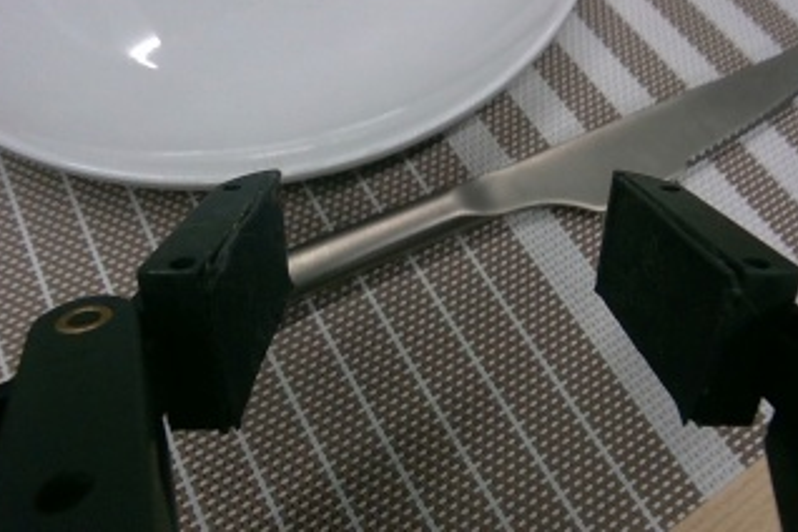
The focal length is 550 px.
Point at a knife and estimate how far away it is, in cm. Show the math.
Position in the image: (585, 169)
Edges: (567, 144), (594, 209)
Apparent span = √((594 - 567)² + (209 - 144)²) = 70 px
Real span ≈ 2.0 cm
Depth = focal length × real span / apparent span = 550 × 2.0 / 70 = 15.7 cm
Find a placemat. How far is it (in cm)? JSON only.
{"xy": [485, 410], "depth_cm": 12.6}
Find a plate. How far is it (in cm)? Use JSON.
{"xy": [234, 43], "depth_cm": 16.6}
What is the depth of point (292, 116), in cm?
15.4
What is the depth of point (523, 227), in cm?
14.5
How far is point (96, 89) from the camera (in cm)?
15.5
